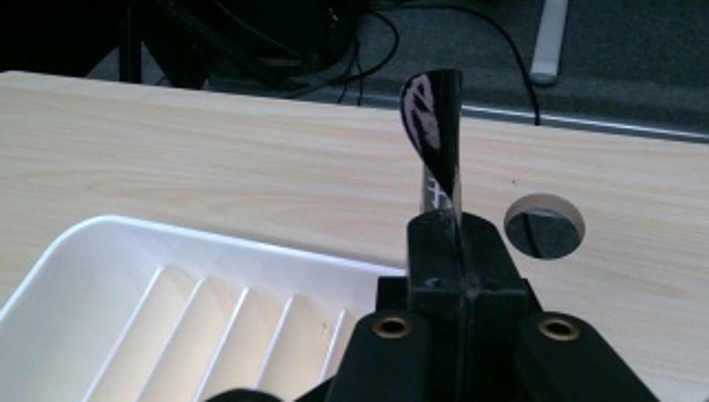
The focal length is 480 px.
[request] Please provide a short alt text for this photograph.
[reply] Black gripper holding a curled item beside a white tray
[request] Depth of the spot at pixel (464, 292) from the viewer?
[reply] The range from the camera to the spot at pixel (464, 292) is 0.077 m.
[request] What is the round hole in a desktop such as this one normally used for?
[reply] It is normally used to pass cables through the desktop.
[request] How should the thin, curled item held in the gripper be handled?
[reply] Gently, without creasing or crushing it.
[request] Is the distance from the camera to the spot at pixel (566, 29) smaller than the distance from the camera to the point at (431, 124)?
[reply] no
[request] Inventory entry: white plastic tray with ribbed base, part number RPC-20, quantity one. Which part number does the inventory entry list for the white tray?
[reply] The inventory entry lists the part number RPC-20.
